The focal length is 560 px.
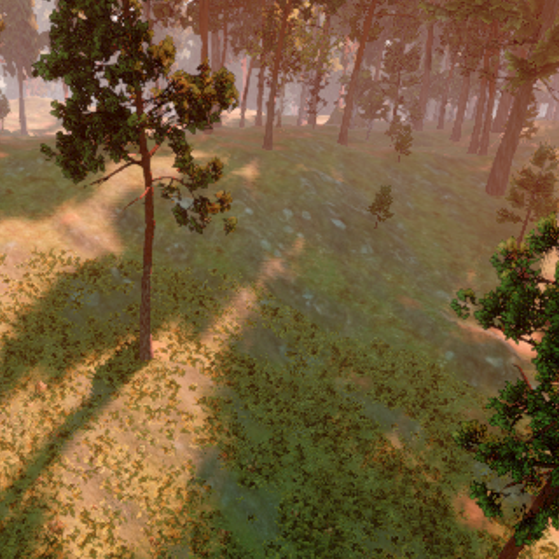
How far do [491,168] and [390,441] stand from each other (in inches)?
1518

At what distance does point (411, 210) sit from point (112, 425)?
3754cm

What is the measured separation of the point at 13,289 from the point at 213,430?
52.2ft

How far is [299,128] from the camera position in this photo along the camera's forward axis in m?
69.4

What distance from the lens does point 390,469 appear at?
30.5 m

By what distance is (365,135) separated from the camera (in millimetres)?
76823

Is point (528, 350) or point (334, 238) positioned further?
point (334, 238)

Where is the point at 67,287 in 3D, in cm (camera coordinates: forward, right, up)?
(3450, -1381, -53)

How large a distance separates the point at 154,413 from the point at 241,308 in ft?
36.4

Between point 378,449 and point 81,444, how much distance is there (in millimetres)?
16204

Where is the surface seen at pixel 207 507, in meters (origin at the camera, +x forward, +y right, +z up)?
(26.41, -3.60, -11.29)

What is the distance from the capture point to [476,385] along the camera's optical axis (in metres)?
38.0

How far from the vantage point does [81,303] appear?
34243mm

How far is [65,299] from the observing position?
33.7m

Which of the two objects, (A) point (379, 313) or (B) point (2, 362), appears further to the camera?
(A) point (379, 313)

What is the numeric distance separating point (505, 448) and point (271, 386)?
19938mm

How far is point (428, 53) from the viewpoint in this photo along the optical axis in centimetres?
7939

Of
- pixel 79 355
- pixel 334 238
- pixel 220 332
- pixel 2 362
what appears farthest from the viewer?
pixel 334 238

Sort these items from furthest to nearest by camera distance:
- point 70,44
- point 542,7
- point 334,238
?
point 542,7
point 334,238
point 70,44

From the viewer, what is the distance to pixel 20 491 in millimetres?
23556

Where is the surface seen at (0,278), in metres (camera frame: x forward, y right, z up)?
(33.44, -17.92, 0.08)

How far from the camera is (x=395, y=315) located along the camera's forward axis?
137ft
